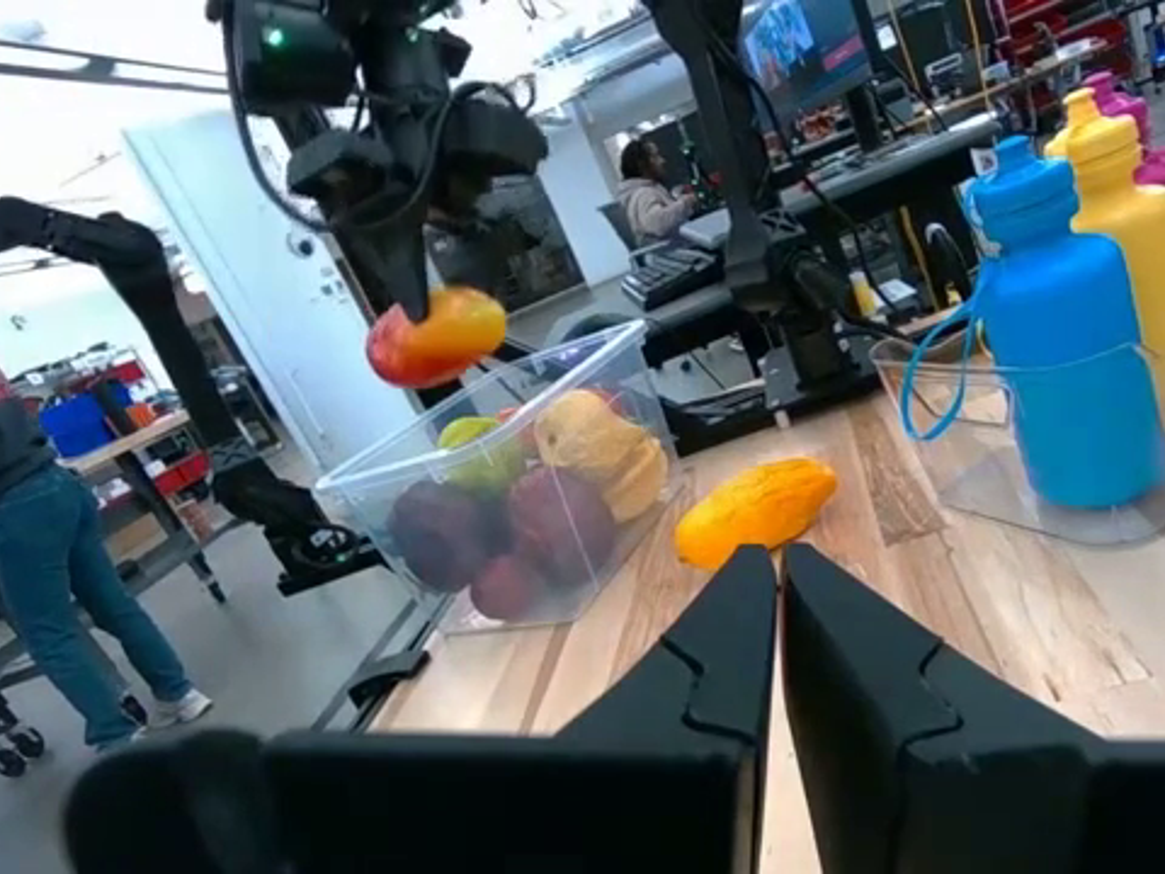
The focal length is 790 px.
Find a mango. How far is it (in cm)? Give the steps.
Position in the image: (435, 336)
Edge pixels: (370, 363), (504, 312)
Apparent size = sqrt((504 - 370)^2 + (363 - 312)^2) = 143 px
Real size: about 9.3 cm
Distance from the camera = focal length * real size / apparent size = 790 * 9.3 / 143 = 51.4 cm
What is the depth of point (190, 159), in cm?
374.1
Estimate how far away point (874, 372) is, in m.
0.734
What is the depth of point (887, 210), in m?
1.191
